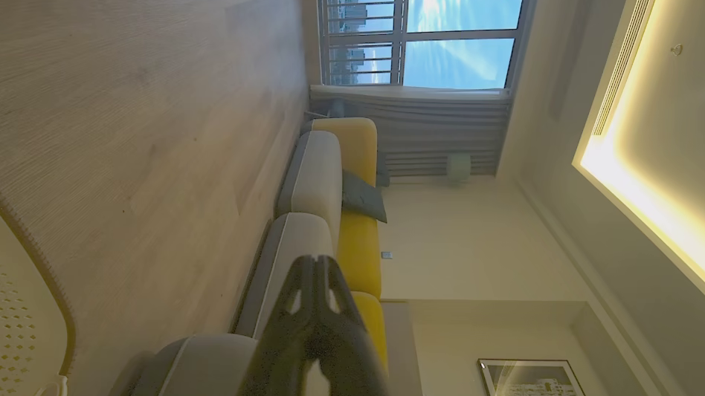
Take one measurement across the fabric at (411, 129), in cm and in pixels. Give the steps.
Actual span ≈ 93.4 cm
Edges: (411, 87), (411, 174)
Apparent span = 174 - 87 = 87 px
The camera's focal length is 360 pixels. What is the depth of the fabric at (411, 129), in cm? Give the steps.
Depth = focal length × actual span / apparent span = 360 × 93.4 / 87 = 386.5 cm
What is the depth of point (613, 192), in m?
2.794
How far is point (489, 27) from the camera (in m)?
3.968
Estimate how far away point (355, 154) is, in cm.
314.7
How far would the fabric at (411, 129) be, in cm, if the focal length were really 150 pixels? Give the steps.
Depth = focal length × actual span / apparent span = 150 × 93.4 / 87 = 161.0 cm
